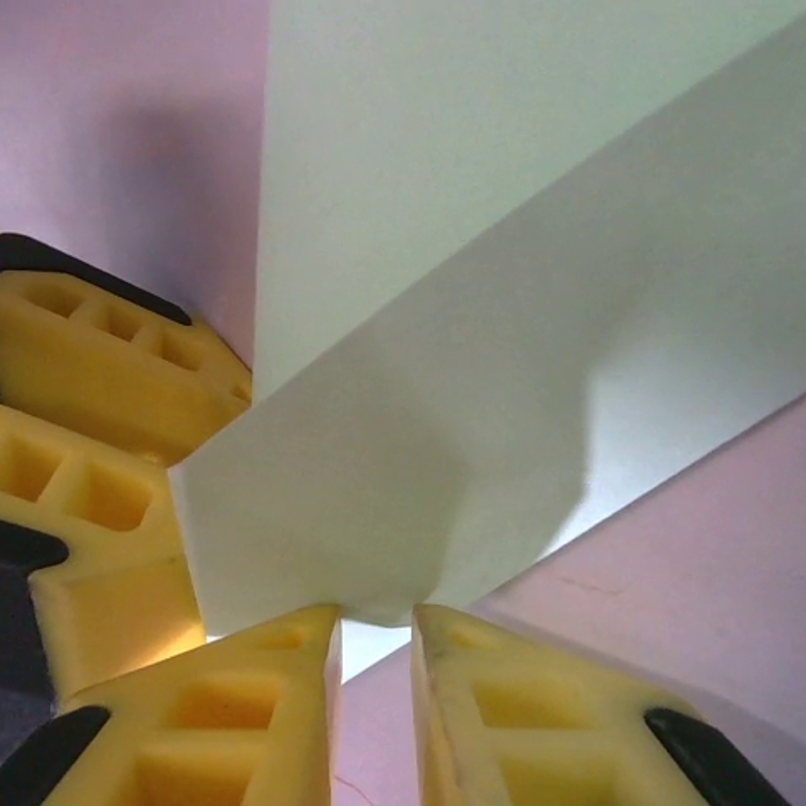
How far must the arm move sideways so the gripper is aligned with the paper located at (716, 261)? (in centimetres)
right by 3.1
